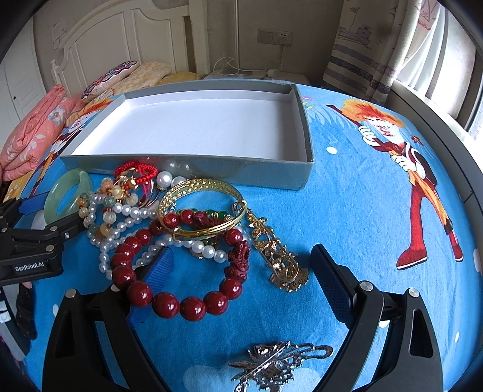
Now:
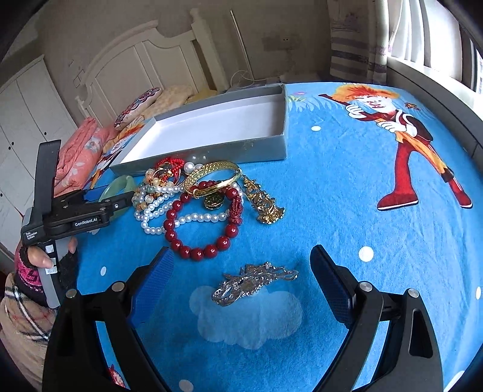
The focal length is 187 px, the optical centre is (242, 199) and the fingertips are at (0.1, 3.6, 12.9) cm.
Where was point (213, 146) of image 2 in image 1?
[204, 156]
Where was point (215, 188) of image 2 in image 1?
[211, 230]
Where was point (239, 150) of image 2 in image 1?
[241, 167]
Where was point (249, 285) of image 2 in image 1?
[270, 372]
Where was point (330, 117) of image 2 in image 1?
[345, 138]
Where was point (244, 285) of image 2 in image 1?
[266, 374]
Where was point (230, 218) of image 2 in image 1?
[229, 270]
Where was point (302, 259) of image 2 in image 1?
[324, 333]
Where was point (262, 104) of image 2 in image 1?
[261, 101]
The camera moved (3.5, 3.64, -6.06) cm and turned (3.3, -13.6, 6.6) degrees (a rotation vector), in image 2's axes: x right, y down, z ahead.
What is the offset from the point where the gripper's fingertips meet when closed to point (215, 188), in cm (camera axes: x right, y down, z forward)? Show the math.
Match in image 1: (211, 230)
Lens distortion: small
With the camera's turn undone = (211, 230) rotated by (-3.3, 13.6, -6.6) degrees = (260, 242)
Shift in y = 242 - 188 = 54 px
Pixels from centre = 242 - 199 = 43 px
Depth = (focal length * move down - pixels from centre * move ahead) / shift = (187 * 3.64 - 43 * (-6.06)) / 54 = (680.68 - (-260.58)) / 54 = 941.26 / 54 = 17.4 cm
Right of the camera = (x - centre x) * depth / focal length = (215 - 242) * 17.4 / 187 = -2.5 cm
Down from the camera = (y - centre y) * depth / focal length = (188 - 199) * 17.4 / 187 = -1.0 cm
Offset = (right, down, depth) - fingertips = (-2.5, -1.0, 17.4) - (0.1, 3.6, 12.9) = (-2.6, -4.6, 4.5) cm
Would the fingertips close on that exact spot? no
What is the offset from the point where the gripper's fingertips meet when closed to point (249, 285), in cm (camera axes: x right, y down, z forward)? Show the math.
Match in image 1: (270, 372)
Lens distortion: too large to triangulate
Estimated depth: about 11.4 cm
Right of the camera: about 0.5 cm
Down from the camera: about 5.7 cm
Offset = (right, down, depth) - fingertips = (0.5, 5.7, 11.4) - (0.1, 3.6, 12.9) = (0.4, 2.1, -1.5) cm
Would the fingertips close on that exact spot? maybe
